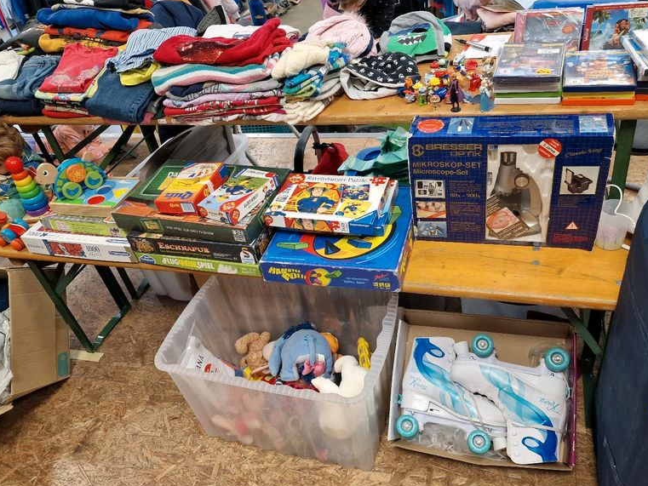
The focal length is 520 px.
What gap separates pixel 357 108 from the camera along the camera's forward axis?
1831 millimetres

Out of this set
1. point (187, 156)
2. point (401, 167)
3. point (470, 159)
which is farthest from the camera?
point (187, 156)

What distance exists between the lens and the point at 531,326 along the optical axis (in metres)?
1.98

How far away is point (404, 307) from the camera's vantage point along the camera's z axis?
2.36m

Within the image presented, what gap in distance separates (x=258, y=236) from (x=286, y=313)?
694 millimetres

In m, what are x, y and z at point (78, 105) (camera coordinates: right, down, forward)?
(-1.02, -0.57, 2.22)

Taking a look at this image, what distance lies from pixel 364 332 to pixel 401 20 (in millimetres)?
1371

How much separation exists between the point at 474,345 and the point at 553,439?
417 mm

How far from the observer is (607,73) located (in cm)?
156

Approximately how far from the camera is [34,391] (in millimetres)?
2480

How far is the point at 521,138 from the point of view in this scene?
1.46 meters

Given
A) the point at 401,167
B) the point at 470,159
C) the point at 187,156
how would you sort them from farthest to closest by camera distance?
1. the point at 187,156
2. the point at 401,167
3. the point at 470,159

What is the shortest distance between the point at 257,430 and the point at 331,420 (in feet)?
1.23

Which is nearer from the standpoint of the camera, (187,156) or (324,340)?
(324,340)

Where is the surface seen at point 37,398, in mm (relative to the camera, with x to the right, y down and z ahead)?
(-1368, 748, 2513)

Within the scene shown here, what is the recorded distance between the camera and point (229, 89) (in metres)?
1.89

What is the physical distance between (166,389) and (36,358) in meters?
0.59

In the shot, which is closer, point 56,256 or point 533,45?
point 533,45

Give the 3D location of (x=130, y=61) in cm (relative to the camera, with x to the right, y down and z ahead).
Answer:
(-75, -71, 208)

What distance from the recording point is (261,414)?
6.41 ft

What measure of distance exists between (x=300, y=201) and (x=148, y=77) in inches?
32.5

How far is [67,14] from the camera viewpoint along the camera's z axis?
2384mm

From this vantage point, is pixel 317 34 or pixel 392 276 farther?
pixel 317 34
